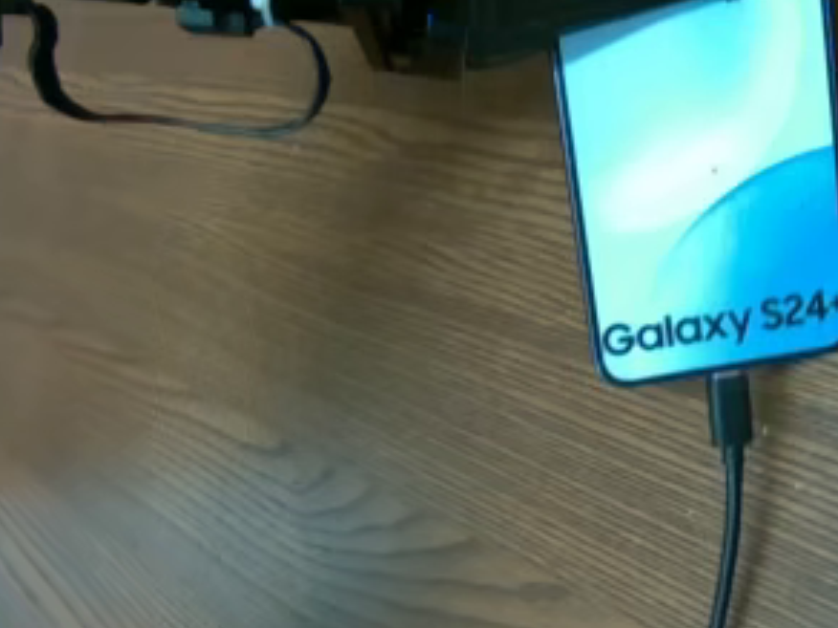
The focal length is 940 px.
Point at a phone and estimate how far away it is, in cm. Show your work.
Pixel: (701, 78)
Edge pixels: (565, 145), (837, 124)
Apparent size = √((837 − 565)² + (145 − 124)²) = 273 px
True size ≈ 7.4 cm
Depth = focal length × true size / apparent size = 940 × 7.4 / 273 = 25.5 cm
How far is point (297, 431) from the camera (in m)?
0.455
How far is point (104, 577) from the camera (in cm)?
59.9
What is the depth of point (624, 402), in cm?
32.5
